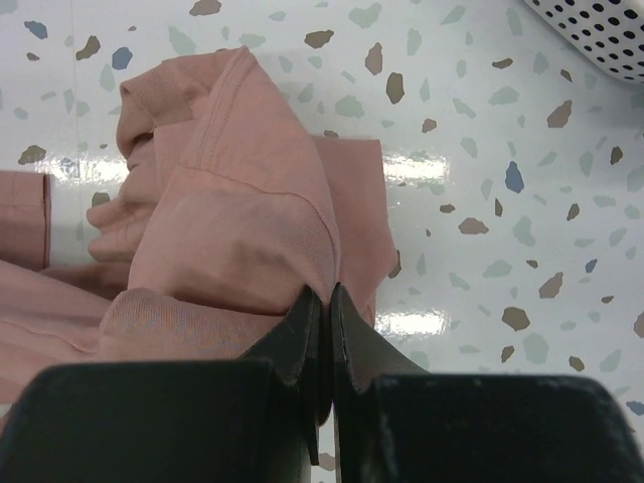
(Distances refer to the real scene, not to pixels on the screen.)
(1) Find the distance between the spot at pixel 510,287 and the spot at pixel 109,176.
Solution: 289 mm
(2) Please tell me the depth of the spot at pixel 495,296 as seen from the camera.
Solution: 280 mm
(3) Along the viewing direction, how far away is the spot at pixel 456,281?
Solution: 279 mm
